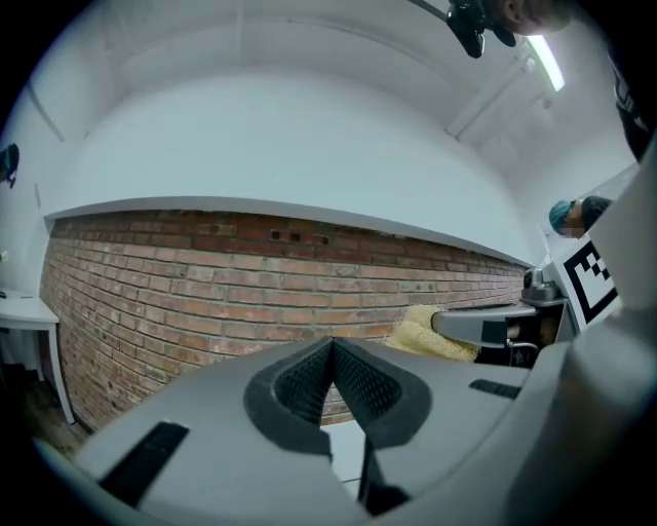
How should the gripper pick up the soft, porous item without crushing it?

Squeeze gently from both sides.

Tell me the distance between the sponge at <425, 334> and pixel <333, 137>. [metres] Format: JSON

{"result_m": 0.780}

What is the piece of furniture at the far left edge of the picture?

A white table.

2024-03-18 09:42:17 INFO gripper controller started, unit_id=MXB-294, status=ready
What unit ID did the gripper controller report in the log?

The log gives the unit ID as MXB-294.

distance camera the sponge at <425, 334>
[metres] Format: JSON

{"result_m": 0.143}

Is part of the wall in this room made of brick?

Yes, the lower part of the wall is brick.

